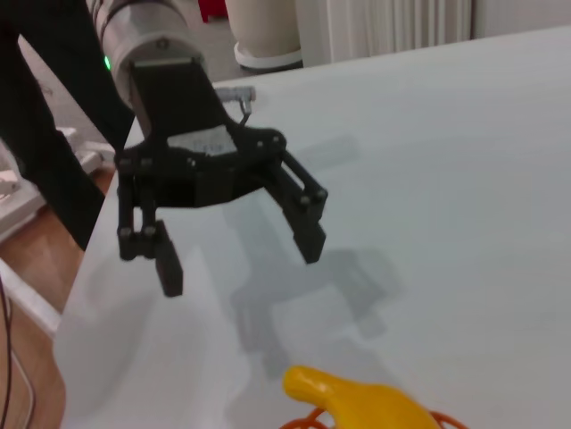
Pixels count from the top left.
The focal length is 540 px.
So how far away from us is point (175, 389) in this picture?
I'd say 32.6 cm.
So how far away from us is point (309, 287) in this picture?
I'd say 37.3 cm.
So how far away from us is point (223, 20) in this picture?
I'd say 300.5 cm.
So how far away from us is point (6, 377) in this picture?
I'd say 128.1 cm.
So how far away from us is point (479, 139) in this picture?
I'd say 48.0 cm.
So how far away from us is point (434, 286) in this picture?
I'd say 35.6 cm.
